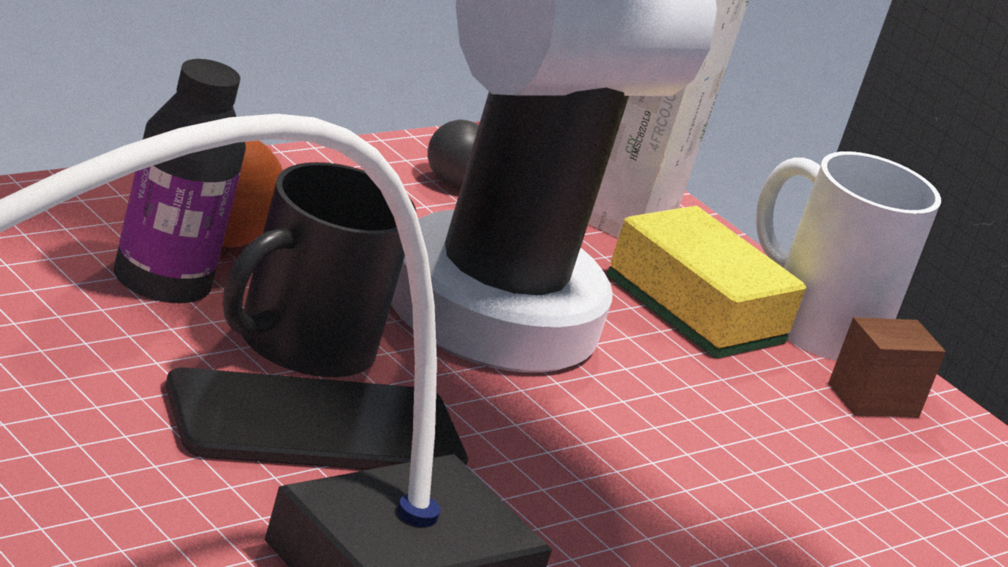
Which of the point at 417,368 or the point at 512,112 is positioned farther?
the point at 512,112

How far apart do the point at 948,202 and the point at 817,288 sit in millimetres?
426

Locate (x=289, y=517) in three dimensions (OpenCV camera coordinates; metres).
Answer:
(-0.095, 0.104, 1.148)

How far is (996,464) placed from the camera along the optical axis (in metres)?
1.42

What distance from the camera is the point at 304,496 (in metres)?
1.15

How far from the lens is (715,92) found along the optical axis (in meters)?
1.55

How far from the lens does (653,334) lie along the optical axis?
1.44 m

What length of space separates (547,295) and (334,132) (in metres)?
0.36

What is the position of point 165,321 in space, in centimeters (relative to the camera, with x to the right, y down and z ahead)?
(-17.1, 1.9, 131.3)

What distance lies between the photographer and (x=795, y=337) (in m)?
1.48

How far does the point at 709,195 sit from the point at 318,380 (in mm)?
2610

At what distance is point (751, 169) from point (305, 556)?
9.508 feet

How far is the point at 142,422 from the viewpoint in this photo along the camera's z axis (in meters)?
1.23

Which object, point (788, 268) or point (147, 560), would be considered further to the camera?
point (788, 268)

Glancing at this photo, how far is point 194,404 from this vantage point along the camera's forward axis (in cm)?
123.7

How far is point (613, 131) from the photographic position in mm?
1341

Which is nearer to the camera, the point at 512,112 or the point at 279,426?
the point at 279,426
